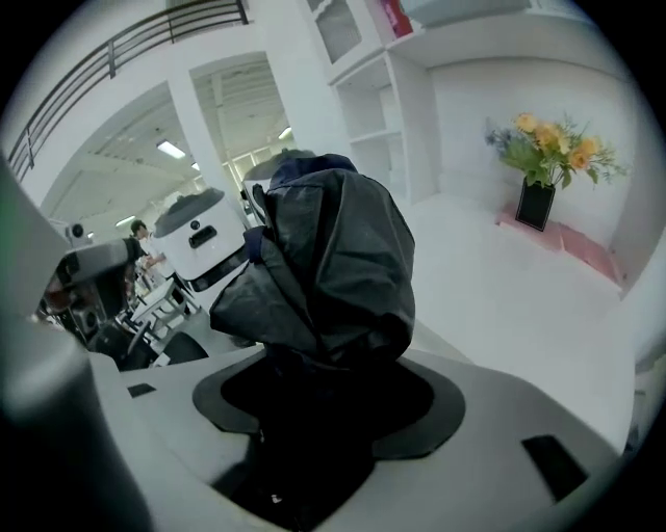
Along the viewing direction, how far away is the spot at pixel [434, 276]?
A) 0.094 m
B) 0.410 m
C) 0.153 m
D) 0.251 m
D
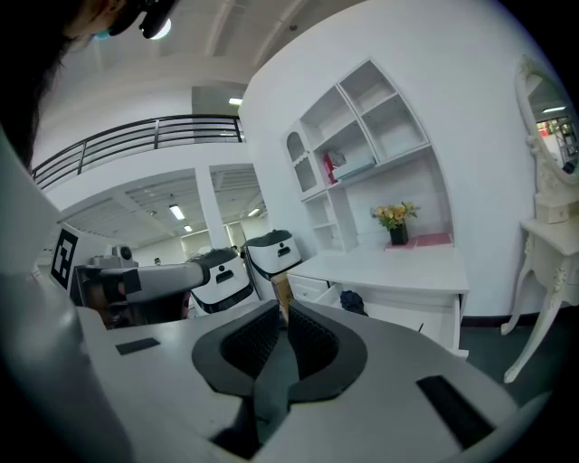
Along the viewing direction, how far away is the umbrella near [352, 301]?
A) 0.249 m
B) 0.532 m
B
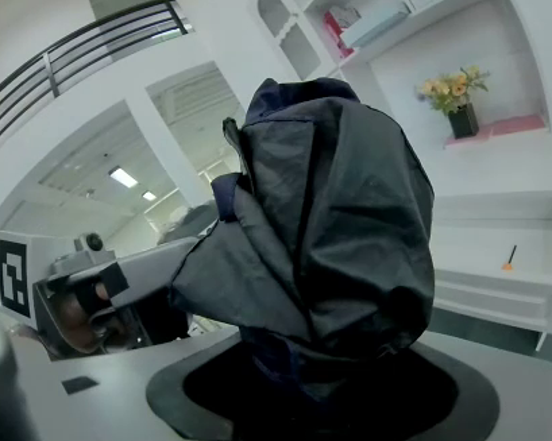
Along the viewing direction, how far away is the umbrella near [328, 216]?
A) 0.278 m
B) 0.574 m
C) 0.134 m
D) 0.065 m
D
